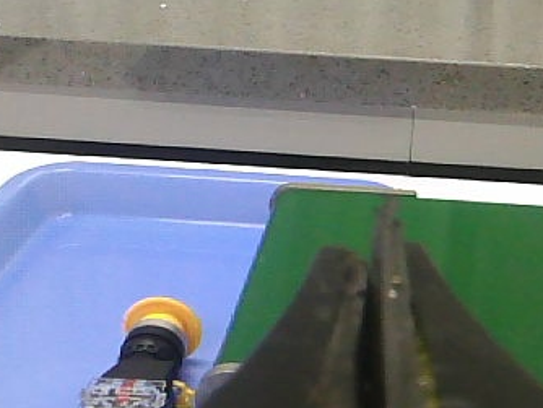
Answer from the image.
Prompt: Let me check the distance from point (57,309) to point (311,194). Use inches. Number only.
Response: 6.0

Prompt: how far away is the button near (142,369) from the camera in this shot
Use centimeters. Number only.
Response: 37.0

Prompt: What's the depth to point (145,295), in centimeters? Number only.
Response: 47.7

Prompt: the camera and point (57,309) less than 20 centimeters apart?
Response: No

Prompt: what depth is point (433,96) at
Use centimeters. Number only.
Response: 58.6

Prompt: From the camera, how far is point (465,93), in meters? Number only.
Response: 0.581

